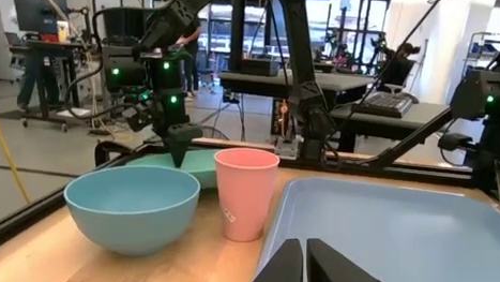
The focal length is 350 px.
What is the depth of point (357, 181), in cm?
66.2
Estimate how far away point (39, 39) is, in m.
4.060
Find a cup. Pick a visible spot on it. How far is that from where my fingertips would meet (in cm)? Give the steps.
Where the fingertips would meet: pixel (300, 251), depth ≈ 11.0 cm
Cup: pixel (247, 221), depth ≈ 45.4 cm
Forward = object depth - fingertip depth = 45.4 - 11.0 = 34.4 cm
Right of the fingertips ≈ -3.7 cm
Down from the fingertips ≈ 2.2 cm
Total distance = √(forward² + right² + down²) = √(34.4² + (-3.7)² + 2.2²) = 34.7 cm
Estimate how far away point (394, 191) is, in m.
0.647
